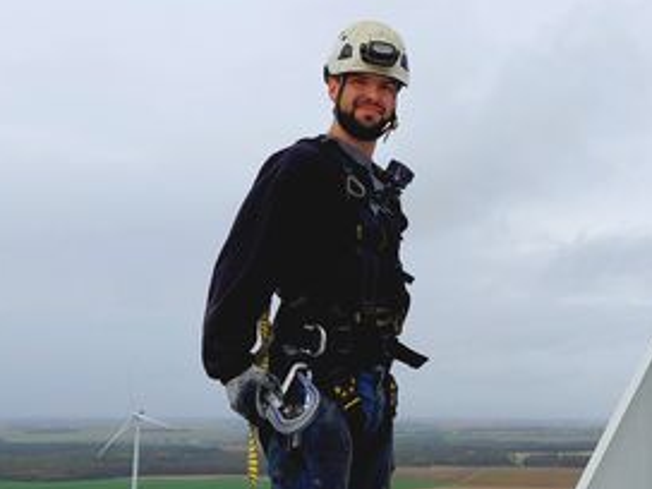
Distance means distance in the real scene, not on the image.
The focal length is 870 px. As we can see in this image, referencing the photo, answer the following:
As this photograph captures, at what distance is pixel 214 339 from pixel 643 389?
14.4 feet

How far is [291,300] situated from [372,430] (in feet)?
1.61

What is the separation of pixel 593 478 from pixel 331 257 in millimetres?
3795

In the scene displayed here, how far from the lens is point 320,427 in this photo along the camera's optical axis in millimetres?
2527

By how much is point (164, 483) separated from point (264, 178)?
83429 millimetres

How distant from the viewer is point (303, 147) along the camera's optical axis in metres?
2.72

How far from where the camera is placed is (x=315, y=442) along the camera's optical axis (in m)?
2.53

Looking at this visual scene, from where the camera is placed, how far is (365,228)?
2.79m

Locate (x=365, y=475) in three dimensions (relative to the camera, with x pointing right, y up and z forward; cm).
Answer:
(13, -73, 278)

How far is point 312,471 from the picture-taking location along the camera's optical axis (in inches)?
99.7

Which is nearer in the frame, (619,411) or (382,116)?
(382,116)

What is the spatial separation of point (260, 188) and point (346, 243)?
314mm

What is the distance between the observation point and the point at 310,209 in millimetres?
2700

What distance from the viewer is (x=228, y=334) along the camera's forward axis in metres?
2.59

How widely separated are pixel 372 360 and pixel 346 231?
0.43m

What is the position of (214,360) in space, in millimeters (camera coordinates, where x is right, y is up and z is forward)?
(-317, -336, 2584)

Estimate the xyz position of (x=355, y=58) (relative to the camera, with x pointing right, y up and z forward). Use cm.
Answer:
(10, 60, 284)

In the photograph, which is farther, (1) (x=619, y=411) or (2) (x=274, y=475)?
(1) (x=619, y=411)

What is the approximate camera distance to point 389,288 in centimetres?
291

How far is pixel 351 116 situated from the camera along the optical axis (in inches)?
114

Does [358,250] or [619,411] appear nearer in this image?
[358,250]
